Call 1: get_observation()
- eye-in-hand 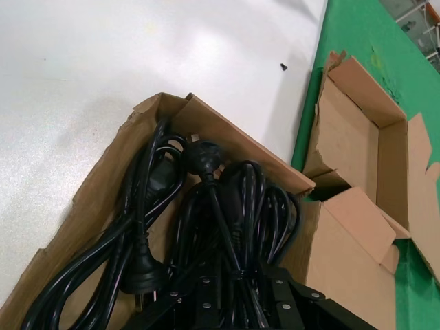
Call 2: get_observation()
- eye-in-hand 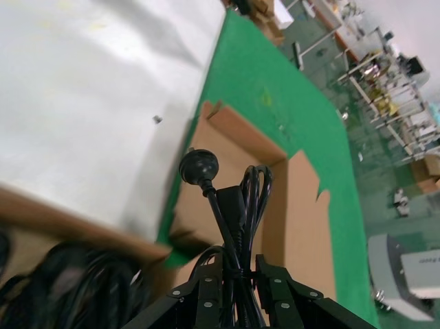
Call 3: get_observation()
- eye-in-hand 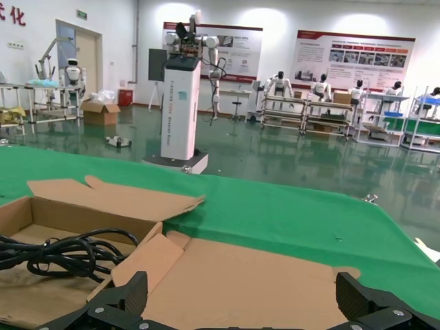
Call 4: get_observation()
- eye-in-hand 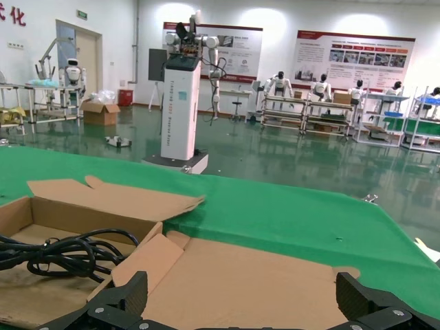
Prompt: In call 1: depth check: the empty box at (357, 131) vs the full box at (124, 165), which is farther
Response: The empty box.

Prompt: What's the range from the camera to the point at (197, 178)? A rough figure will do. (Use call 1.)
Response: 0.28 m.

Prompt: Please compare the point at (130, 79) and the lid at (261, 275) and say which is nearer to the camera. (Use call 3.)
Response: The lid at (261, 275).

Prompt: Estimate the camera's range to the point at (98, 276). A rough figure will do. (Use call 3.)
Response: 0.34 m.

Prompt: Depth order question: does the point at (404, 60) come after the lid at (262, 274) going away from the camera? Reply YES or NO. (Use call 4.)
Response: YES.

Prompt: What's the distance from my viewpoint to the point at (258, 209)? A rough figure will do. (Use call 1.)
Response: 0.23 m.

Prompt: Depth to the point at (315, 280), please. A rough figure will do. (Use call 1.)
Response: 0.28 m.

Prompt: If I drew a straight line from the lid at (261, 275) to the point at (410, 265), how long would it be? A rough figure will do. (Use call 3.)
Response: 0.28 m.

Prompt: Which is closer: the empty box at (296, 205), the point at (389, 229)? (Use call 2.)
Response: The empty box at (296, 205).

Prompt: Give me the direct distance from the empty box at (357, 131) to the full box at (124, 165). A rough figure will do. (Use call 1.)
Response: 0.41 m.

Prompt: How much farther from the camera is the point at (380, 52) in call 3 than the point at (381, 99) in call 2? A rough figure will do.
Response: 1.75 m.

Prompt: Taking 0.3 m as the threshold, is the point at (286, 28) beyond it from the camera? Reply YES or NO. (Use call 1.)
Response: YES.

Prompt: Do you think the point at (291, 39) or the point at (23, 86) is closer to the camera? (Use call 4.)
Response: The point at (23, 86).

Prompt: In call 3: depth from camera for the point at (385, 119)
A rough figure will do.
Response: 5.59 m.

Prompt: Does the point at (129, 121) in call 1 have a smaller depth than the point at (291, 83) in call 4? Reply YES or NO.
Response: YES.

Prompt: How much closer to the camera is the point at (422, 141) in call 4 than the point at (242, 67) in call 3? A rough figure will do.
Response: 1.09 m.

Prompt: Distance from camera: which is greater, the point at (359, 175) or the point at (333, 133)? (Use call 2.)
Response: The point at (359, 175).

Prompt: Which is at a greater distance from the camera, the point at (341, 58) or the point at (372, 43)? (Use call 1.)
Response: The point at (372, 43).

